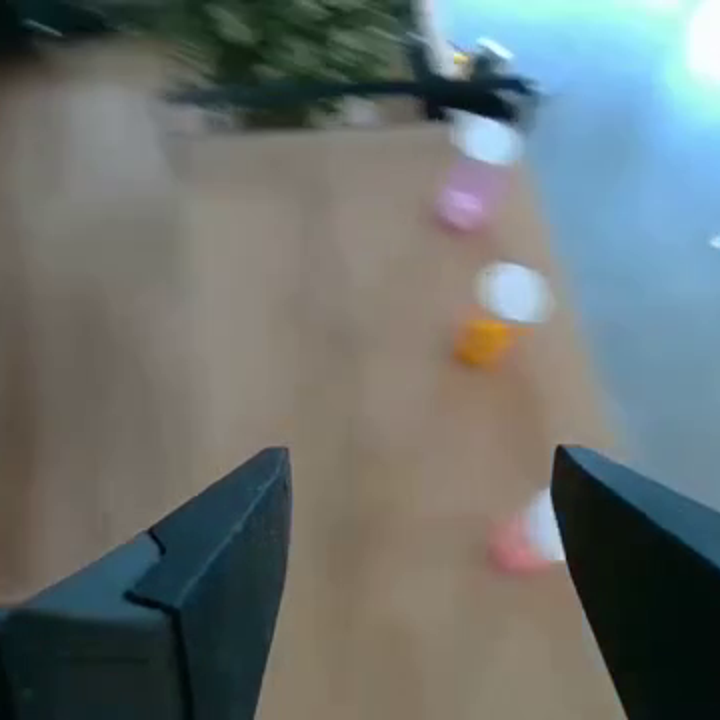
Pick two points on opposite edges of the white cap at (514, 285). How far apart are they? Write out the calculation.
Real size ≈ 2.5 cm
Edges: (514, 265), (514, 323)
Size in the image = 323 − 265 = 58 px
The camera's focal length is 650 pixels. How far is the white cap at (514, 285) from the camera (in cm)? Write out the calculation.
Depth = focal length × real size / size in the image = 650 × 2.5 / 58 = 28.0 cm
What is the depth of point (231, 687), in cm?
7.4
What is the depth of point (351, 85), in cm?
40.4
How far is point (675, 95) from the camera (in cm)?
172.7
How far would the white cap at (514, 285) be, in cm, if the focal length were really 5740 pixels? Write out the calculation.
Depth = focal length × real size / size in the image = 5740 × 2.5 / 58 = 247.4 cm
